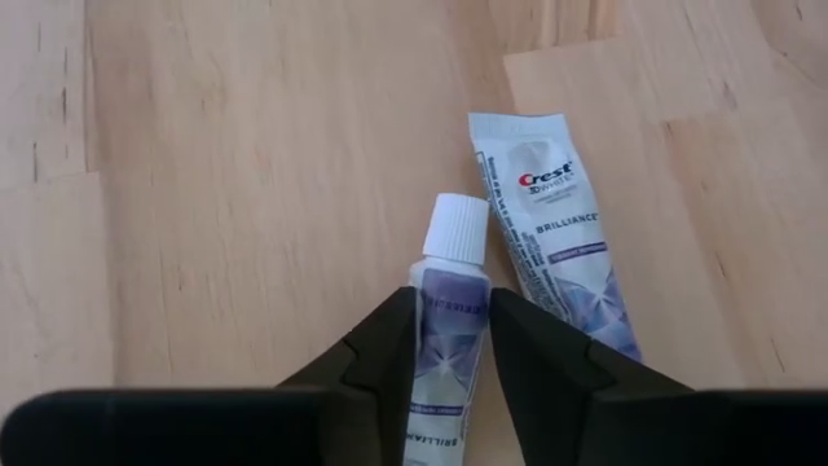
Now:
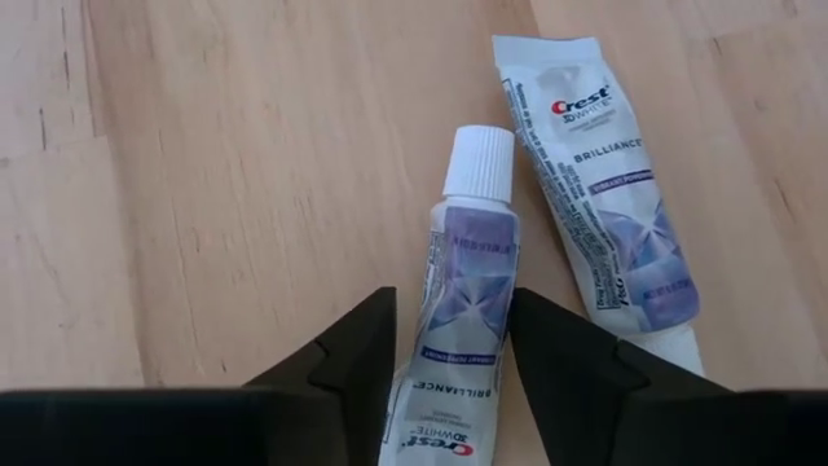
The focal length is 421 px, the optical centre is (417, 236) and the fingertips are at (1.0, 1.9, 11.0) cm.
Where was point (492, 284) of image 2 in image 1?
[463, 341]
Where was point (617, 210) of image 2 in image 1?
[572, 279]
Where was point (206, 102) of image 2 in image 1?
[200, 147]
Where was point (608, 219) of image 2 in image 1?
[564, 286]
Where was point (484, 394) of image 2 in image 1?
[451, 443]
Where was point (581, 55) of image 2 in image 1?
[549, 130]
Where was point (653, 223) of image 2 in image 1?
[604, 292]
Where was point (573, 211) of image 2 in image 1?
[534, 276]
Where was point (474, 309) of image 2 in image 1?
[445, 364]
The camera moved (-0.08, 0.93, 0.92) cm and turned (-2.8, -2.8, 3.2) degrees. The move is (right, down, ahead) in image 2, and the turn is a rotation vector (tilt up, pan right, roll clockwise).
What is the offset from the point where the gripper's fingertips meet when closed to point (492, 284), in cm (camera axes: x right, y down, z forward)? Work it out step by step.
Match in image 1: (463, 341)
Lens distortion: small
Without the rotation = (463, 341) rotated by (2.8, 2.8, -3.2) degrees = (489, 317)
Parallax in y = 317 - 284 = 33 px
Pixels from centre = 317 - 236 = 81 px
Depth = (focal length · move down - pixels from centre · move ahead) / parallax = (421 · 0.93 - 81 · 0.92) / 33 = (391.53 - 74.52) / 33 = 317.01 / 33 = 9.6 cm
Right of the camera = (x - centre x) · depth / focal length = (492 - 417) · 9.6 / 421 = 1.7 cm
Down from the camera = (y - centre y) · depth / focal length = (284 - 236) · 9.6 / 421 = 1.1 cm
Offset = (right, down, depth) - fingertips = (1.7, 1.1, 9.6) - (1.0, 1.9, 11.0) = (0.7, -0.8, -1.4) cm
Between the fingers? maybe
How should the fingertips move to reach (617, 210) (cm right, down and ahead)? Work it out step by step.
Match in image 1: (572, 279)
Lens distortion: small
Without the rotation = (572, 279) rotated by (2.8, 2.8, -3.2) degrees = (597, 250)
Parallax in y = 250 - 210 = 40 px
Pixels from centre = 250 - 236 = 14 px
Depth = (focal length · move down - pixels from centre · move ahead) / parallax = (421 · 0.93 - 14 · 0.92) / 40 = (391.53 - 12.88) / 40 = 378.65 / 40 = 9.5 cm
Right of the camera = (x - centre x) · depth / focal length = (617 - 417) · 9.5 / 421 = 4.5 cm
Down from the camera = (y - centre y) · depth / focal length = (210 - 236) · 9.5 / 421 = -0.6 cm
Offset = (right, down, depth) - fingertips = (4.5, -0.6, 9.5) - (1.0, 1.9, 11.0) = (3.5, -2.5, -1.5) cm
Between the fingers? no
